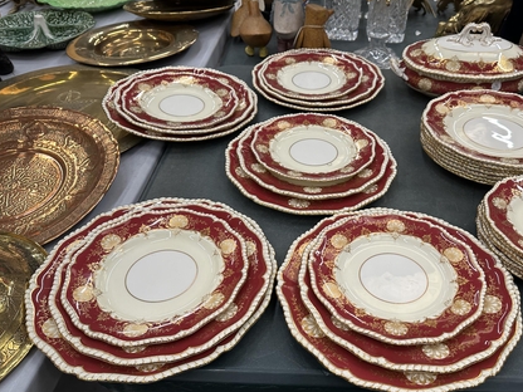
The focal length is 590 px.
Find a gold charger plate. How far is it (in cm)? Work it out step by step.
Pixel: (130, 43)
Edges: (66, 50), (198, 35)
Size in pixels = √((198 − 66)² + (50 − 35)²) = 133 px
Actual size ≈ 27.1 cm
Distance from the camera = focal length × actual size / size in pixels = 590 × 27.1 / 133 = 120.2 cm
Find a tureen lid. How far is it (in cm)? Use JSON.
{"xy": [470, 55], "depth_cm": 98.4}
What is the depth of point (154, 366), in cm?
63.7
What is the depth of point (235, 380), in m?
0.665
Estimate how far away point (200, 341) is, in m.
0.648
